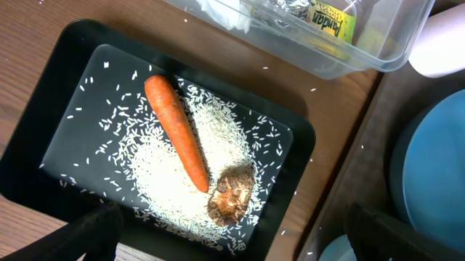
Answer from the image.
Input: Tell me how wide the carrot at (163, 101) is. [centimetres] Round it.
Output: ~2 cm
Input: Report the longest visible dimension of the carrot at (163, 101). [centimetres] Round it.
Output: ~13 cm
